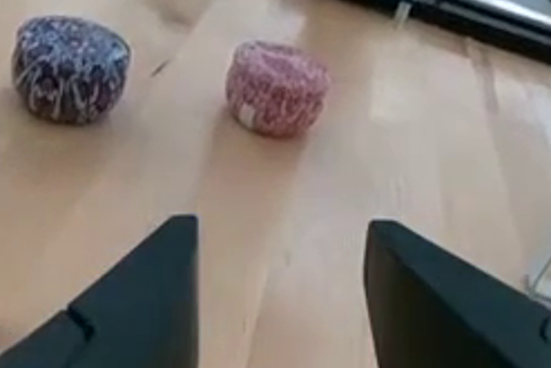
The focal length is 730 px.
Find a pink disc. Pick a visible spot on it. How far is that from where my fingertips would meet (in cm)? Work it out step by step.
Where the fingertips would meet: pixel (291, 254), depth ~ 10.9 cm
Pink disc: pixel (277, 79), depth ~ 42.3 cm
Forward = object depth - fingertip depth = 42.3 - 10.9 = 31.4 cm
Right of the fingertips ~ 2.2 cm
Down from the fingertips ~ -4.8 cm
Total distance = sqrt(forward**2 + right**2 + down**2) = sqrt(31.4**2 + 2.2**2 + (-4.8)**2) = 31.8 cm
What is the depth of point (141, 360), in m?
0.065
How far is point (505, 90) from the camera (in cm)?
61.5
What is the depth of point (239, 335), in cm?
29.3
